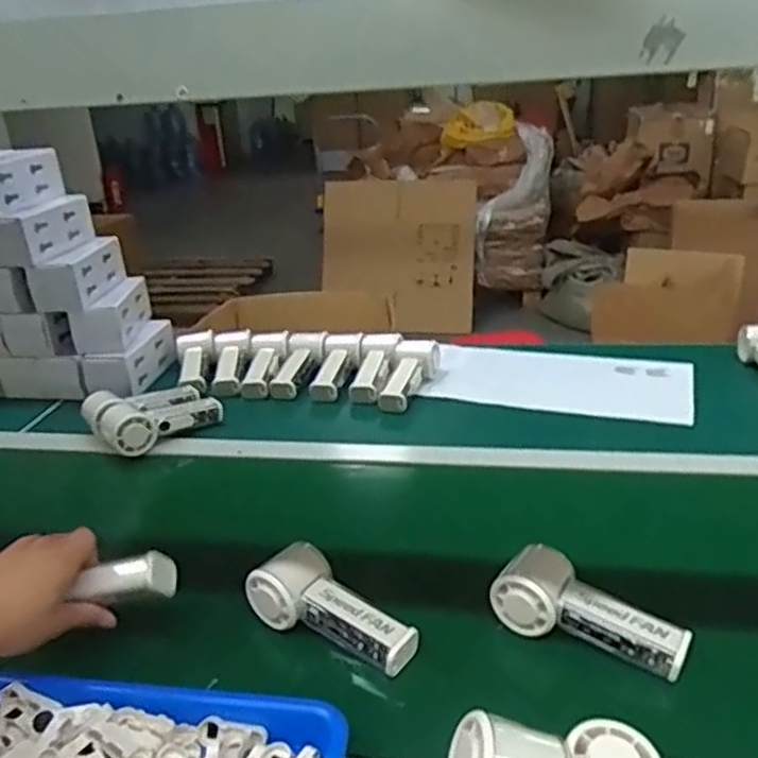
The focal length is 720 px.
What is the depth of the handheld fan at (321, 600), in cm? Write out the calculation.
Edge pixels: (263, 563), (399, 673)
True span ≈ 14.9 cm
Span in the image = √((399 - 263)² + (673 - 563)²) = 175 px
Depth = focal length × true span / span in the image = 720 × 14.9 / 175 = 61.3 cm
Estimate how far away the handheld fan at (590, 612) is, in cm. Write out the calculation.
Edge pixels: (499, 573), (684, 665)
True span ≈ 17.0 cm
Span in the image = √((684 - 499)² + (665 - 573)²) = 207 px
Depth = focal length × true span / span in the image = 720 × 17.0 / 207 = 59.1 cm
